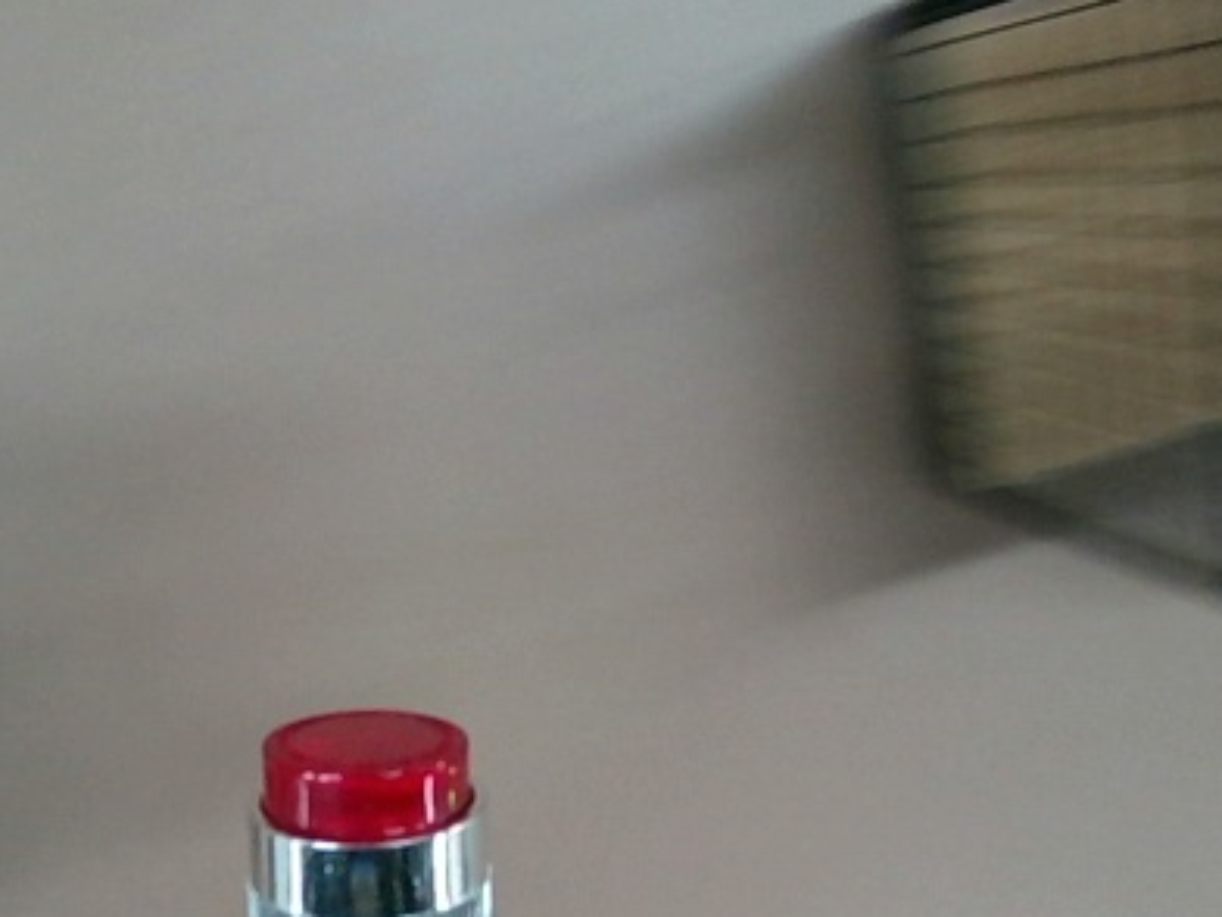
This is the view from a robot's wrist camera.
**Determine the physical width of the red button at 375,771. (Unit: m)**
Looks like 0.024 meters.

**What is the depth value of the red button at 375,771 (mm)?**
Maybe 136 millimeters.

